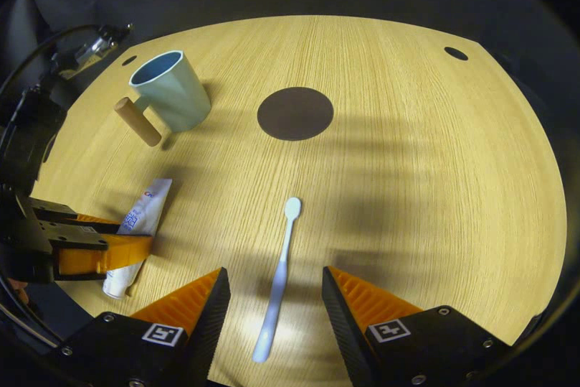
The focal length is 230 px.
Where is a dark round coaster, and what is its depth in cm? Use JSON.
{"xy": [297, 109], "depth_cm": 24.9}
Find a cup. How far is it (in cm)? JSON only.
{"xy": [163, 79], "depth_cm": 19.8}
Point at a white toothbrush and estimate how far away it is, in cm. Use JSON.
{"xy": [291, 210], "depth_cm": 19.1}
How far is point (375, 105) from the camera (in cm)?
23.5
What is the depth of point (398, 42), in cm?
30.0
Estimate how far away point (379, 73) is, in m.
0.261
